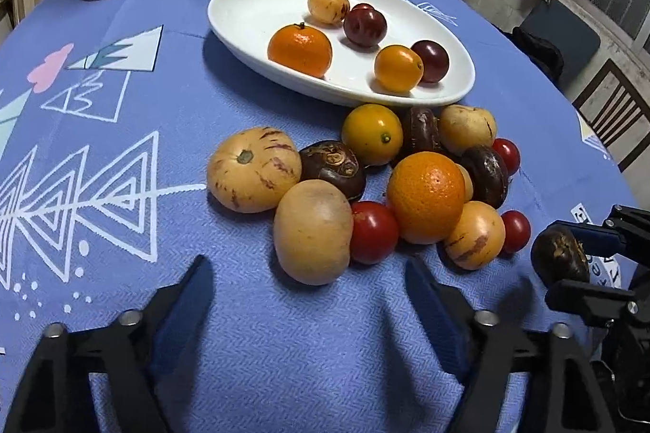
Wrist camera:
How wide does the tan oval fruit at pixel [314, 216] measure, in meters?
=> Approx. 0.031 meters
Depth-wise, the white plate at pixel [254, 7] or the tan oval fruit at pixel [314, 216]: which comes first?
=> The tan oval fruit
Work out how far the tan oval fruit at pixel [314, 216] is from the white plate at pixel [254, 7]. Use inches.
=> Approx. 10.0 inches
